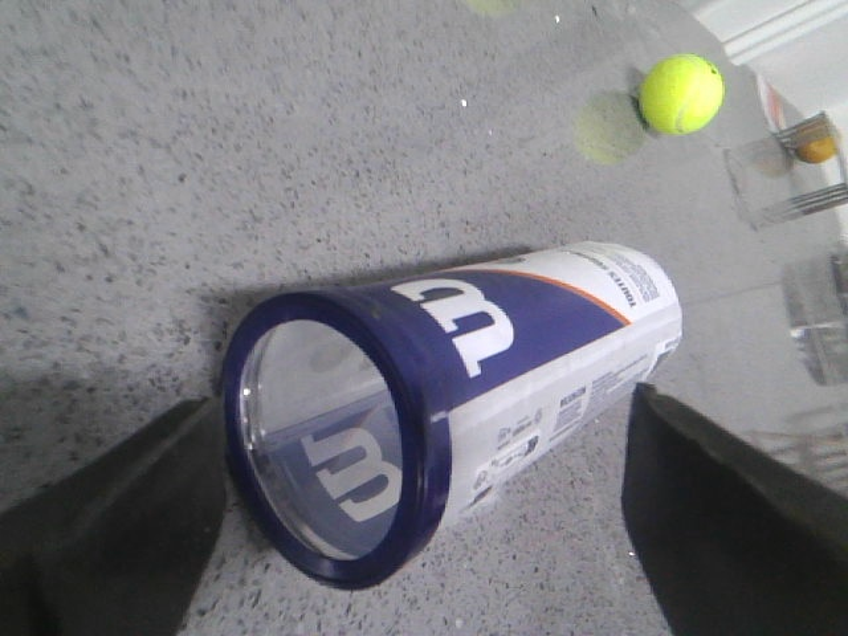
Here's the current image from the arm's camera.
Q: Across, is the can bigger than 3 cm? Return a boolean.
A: true
